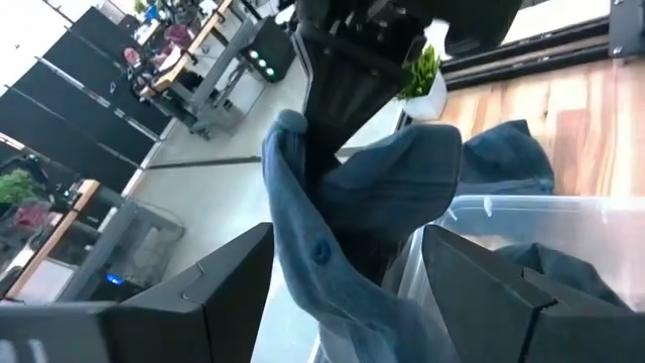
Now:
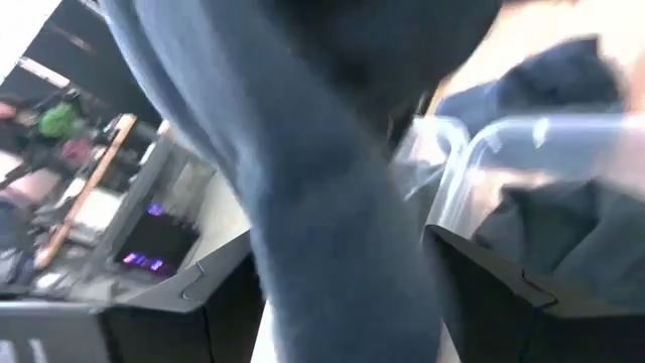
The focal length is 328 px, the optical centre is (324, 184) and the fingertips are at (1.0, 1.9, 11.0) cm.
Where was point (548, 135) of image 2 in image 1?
[495, 208]
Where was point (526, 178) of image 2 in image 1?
[483, 243]
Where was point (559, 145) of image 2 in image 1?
[505, 217]
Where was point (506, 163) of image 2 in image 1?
[464, 230]
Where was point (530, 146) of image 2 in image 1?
[483, 216]
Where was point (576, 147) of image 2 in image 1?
[518, 218]
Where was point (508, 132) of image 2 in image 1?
[463, 204]
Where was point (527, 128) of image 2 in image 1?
[478, 201]
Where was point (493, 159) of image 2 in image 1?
[453, 226]
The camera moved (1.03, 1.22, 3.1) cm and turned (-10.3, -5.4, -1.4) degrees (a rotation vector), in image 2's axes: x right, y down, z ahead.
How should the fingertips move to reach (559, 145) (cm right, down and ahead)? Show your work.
Same point in image 1: (505, 217)
Lens distortion: small
With the camera's turn undone = (505, 217) rotated by (10.3, 5.4, 1.4) degrees = (547, 163)
Shift in y = 163 − 145 = 18 px
Pixels from centre = 163 − 184 = -21 px
Depth = (focal length × move down − pixels from centre × move ahead) / shift = (328 × 1.22 − (-21) × 3.1) / 18 = (400.16 − (-65.1)) / 18 = 465.26 / 18 = 25.8 cm
Right of the camera ≈ 18.8 cm
Down from the camera ≈ -3.1 cm
From the fingertips = (right, down, depth) − fingertips = (18.8, -3.1, 25.8) − (1.0, 1.9, 11.0) = (17.8, -5.0, 14.8) cm
Would closing now pinch that exact spot? no
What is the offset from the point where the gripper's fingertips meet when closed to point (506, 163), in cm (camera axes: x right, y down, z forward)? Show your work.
Same point in image 1: (464, 230)
Lens distortion: small, but the shift is too small to rely on once the turn is undone
Estimated depth ≈ 29.5 cm
Right of the camera = (x − centre x) × depth / focal length = (506 − 324) × 29.5 / 328 = 16.4 cm
Down from the camera = (y − centre y) × depth / focal length = (163 − 184) × 29.5 / 328 = -1.9 cm
From the fingertips = (right, down, depth) − fingertips = (16.4, -1.9, 29.5) − (1.0, 1.9, 11.0) = (15.4, -3.8, 18.5) cm
Would closing now pinch that exact spot? no
